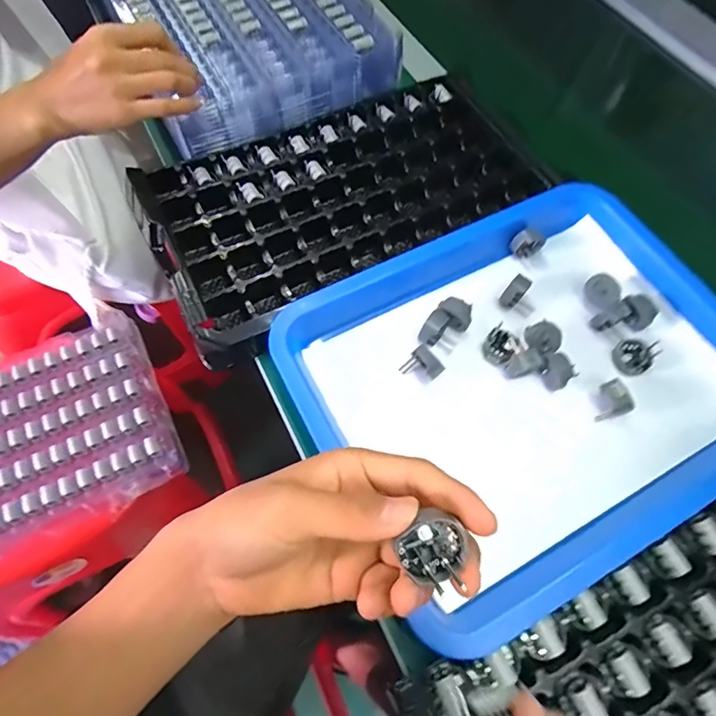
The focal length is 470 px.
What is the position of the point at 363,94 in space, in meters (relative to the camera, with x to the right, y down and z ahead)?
(0.006, -0.271, 0.479)

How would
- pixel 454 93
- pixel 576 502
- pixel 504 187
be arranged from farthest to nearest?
1. pixel 454 93
2. pixel 504 187
3. pixel 576 502

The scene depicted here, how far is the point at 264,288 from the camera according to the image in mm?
394

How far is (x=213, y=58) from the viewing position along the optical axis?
448 mm

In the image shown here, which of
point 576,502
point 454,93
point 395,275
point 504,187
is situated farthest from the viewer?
point 454,93

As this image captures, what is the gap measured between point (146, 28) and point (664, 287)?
472 mm

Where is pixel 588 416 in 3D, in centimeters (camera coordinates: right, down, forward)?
(17.7, 4.5, 35.8)

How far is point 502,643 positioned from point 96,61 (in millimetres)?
494

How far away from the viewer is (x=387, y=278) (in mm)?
385

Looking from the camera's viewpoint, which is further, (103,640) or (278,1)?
(278,1)

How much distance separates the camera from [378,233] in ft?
1.323

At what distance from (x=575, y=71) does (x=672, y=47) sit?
0.628 metres

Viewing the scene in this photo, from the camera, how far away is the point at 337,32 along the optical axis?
46.5 centimetres

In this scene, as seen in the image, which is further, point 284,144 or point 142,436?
point 142,436

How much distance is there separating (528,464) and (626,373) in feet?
0.352

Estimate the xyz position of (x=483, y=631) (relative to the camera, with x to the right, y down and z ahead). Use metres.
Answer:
(0.074, 0.162, 0.275)

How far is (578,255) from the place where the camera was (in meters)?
0.418

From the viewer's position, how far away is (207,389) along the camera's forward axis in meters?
1.017

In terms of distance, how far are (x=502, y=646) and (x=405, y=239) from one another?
0.319 meters

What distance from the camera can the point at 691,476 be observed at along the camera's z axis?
1.073 ft

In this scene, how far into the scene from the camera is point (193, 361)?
983 millimetres

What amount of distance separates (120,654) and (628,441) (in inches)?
14.00
